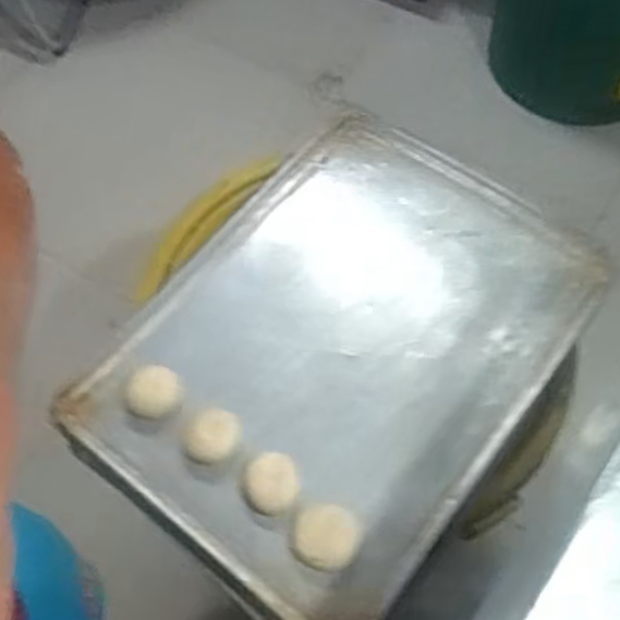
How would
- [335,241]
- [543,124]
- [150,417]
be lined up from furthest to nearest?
[543,124] > [335,241] > [150,417]

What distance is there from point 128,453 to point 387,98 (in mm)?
1072

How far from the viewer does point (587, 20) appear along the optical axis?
4.570 ft

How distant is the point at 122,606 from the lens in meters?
1.195

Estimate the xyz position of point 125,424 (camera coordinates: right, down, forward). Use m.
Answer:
(-0.161, 0.099, 0.720)

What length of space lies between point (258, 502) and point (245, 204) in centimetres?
32.2

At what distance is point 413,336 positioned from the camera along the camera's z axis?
2.503 ft

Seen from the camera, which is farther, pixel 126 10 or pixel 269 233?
pixel 126 10

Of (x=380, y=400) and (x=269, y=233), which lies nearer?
(x=380, y=400)

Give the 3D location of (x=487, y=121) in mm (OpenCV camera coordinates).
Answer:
(343, -365, 1570)

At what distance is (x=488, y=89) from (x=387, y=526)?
106.9 cm

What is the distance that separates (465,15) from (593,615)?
59.65 inches

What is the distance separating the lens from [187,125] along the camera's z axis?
5.700 ft

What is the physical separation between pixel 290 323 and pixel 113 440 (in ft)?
0.627

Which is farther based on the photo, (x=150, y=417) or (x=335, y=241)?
(x=335, y=241)

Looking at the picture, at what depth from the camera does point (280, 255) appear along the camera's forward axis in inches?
31.77

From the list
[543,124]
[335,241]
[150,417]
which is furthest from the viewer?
[543,124]

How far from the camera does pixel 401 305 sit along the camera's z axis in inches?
30.73

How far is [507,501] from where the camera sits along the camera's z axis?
73.5 centimetres

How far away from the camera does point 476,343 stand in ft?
2.465

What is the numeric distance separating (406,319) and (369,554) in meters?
0.212

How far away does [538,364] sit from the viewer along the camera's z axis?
75.0 centimetres

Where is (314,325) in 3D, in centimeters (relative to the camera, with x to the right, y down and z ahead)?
(0.4, 1.4, 77.5)
